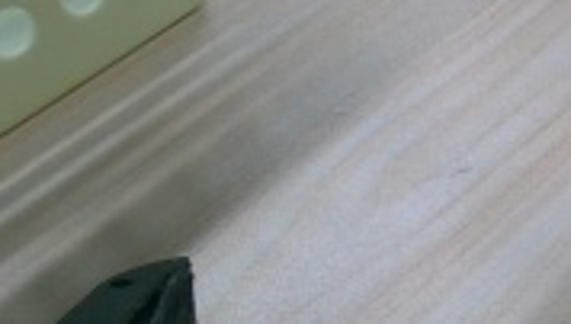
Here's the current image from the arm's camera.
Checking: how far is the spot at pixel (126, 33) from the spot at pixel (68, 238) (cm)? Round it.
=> Approximately 4 centimetres.
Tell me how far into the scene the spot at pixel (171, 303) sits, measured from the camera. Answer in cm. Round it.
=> The camera is 9 centimetres from the spot at pixel (171, 303).
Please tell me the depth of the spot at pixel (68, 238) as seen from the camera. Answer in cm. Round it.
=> 13 centimetres, roughly.
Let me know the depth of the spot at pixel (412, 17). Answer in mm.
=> Its depth is about 163 millimetres.
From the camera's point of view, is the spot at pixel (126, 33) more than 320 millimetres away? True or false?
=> false
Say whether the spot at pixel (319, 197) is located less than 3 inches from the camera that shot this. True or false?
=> false
